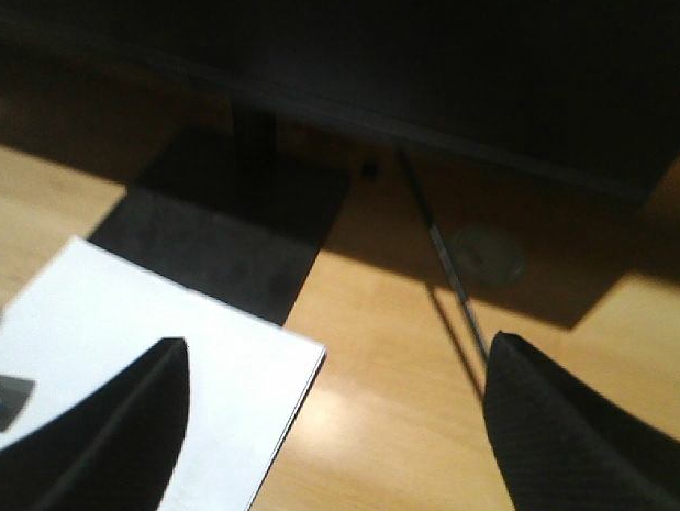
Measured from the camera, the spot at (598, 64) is 9.7 in away.
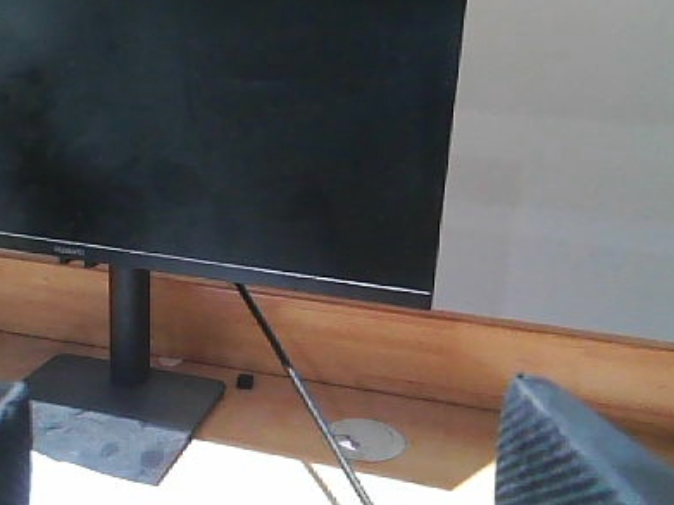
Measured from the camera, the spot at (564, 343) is 29.9 in away.
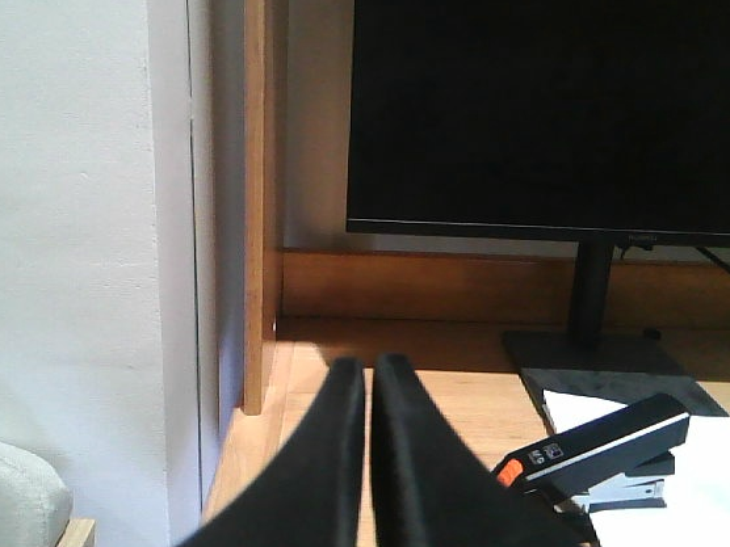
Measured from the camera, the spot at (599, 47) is 21.0 in away.
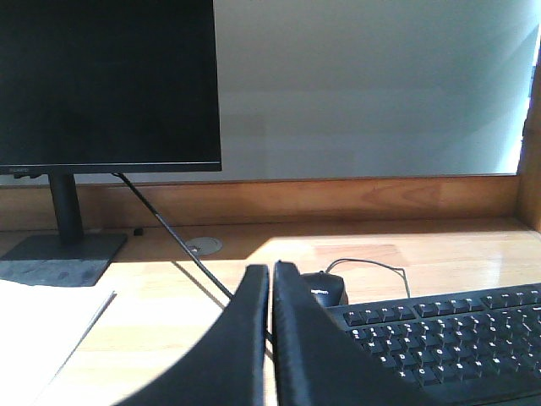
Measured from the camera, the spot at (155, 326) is 19.4 in away.
